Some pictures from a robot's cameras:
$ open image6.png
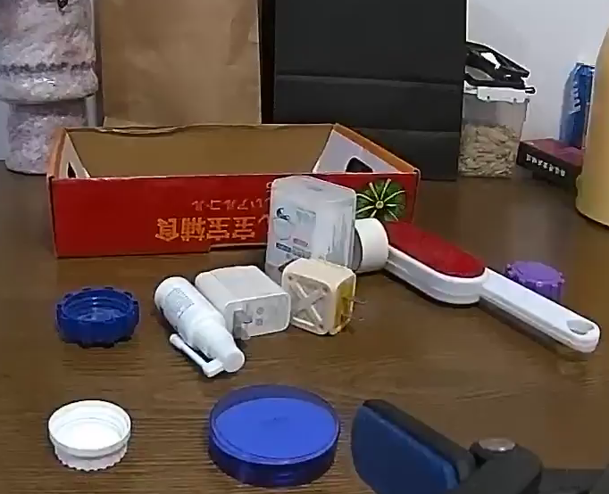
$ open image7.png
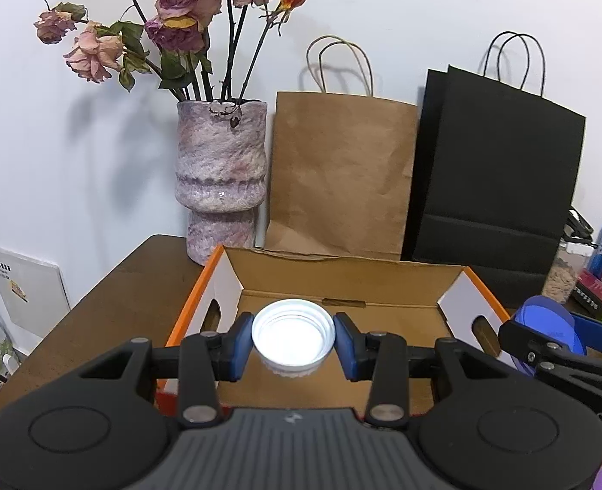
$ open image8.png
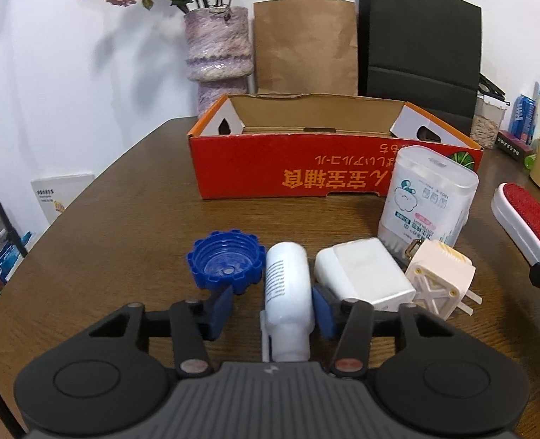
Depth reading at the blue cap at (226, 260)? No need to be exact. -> 183 millimetres
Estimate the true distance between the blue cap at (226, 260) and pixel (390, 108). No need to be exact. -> 410 millimetres
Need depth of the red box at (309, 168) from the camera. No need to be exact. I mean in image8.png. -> 246 millimetres
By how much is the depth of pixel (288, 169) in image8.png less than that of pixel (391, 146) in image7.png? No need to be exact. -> 167 millimetres
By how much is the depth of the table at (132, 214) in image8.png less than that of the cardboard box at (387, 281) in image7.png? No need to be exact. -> 147 millimetres
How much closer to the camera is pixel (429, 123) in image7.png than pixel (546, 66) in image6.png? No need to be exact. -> 598 millimetres
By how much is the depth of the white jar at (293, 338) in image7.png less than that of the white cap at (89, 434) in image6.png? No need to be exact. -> 165 millimetres
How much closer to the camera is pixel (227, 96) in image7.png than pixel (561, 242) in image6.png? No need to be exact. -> 326 millimetres
